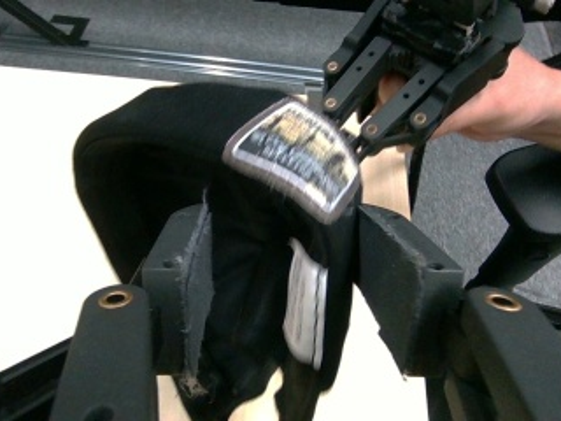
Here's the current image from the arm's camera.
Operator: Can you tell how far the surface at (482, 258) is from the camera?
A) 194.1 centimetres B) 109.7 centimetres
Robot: B
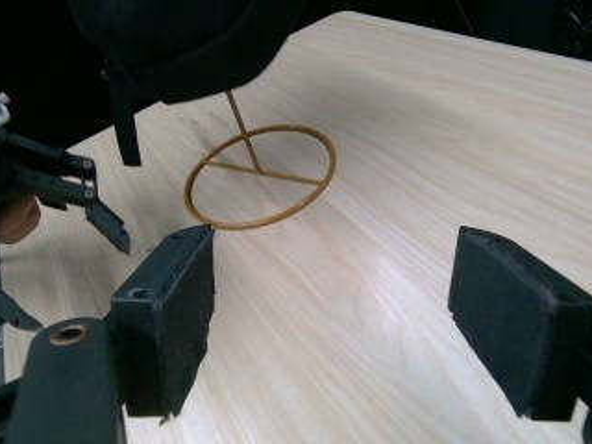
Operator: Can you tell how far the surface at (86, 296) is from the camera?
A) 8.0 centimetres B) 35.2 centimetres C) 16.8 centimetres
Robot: B
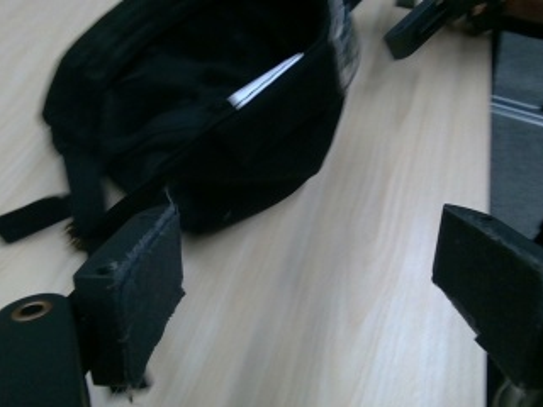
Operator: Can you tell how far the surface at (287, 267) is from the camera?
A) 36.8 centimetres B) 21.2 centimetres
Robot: B
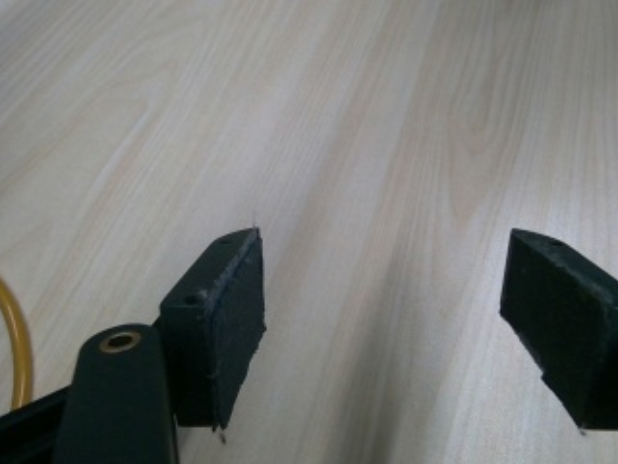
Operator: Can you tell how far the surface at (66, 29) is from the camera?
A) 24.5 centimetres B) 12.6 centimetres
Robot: A
